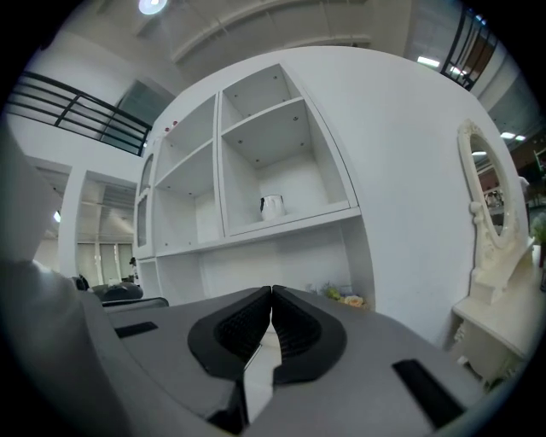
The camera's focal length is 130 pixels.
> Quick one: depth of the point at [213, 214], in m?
0.629 metres
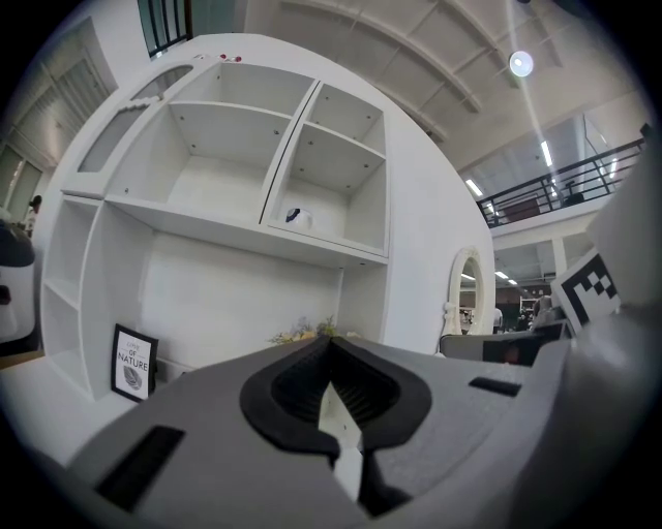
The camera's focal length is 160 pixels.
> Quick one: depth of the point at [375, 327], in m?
0.340 metres
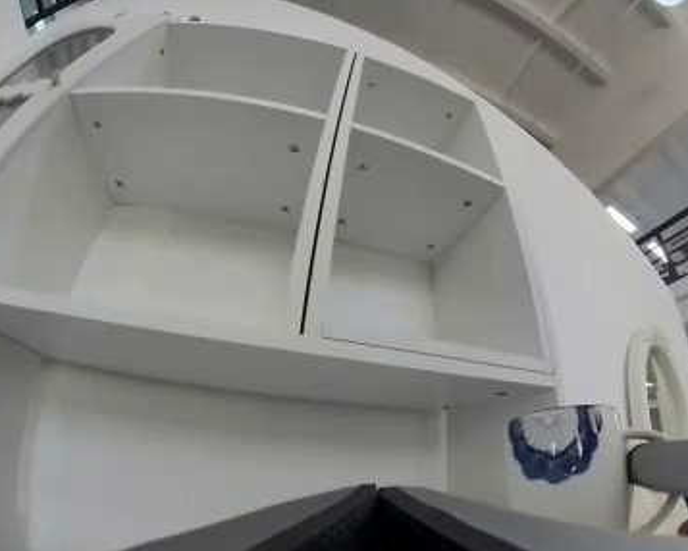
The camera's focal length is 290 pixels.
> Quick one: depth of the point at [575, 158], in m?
4.582 metres
